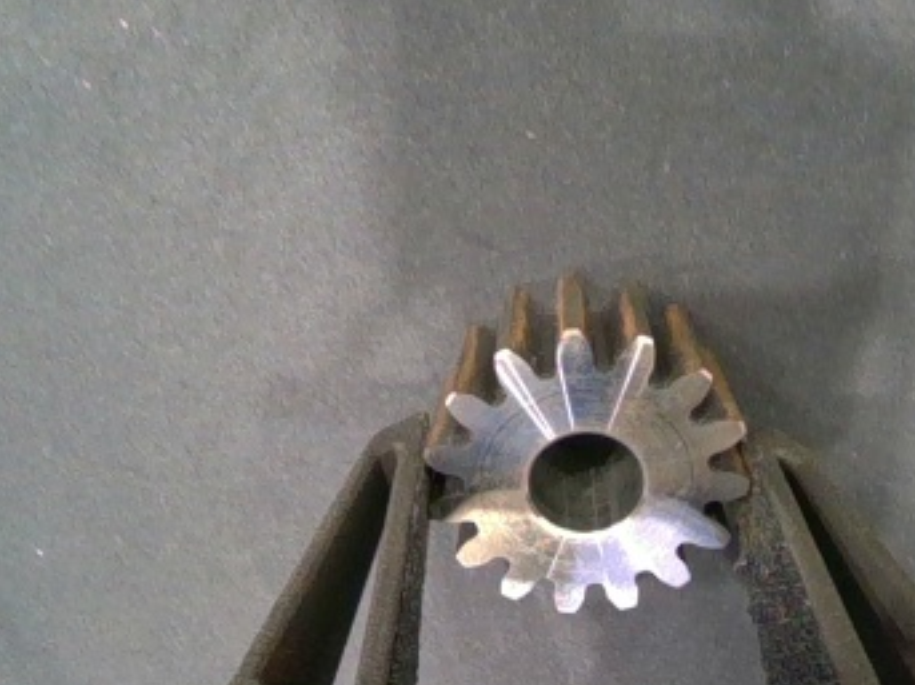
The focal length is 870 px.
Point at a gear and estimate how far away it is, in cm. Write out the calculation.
Position in the image: (580, 462)
Endpoints: (500, 382), (687, 569)
Size in pixels = √((687 - 500)² + (569 - 382)²) = 264 px
Real size ≈ 3.6 cm
Depth = focal length × real size / size in pixels = 870 × 3.6 / 264 = 11.9 cm
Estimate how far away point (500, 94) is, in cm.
11.7
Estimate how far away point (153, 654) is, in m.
0.167
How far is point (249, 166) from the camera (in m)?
0.123
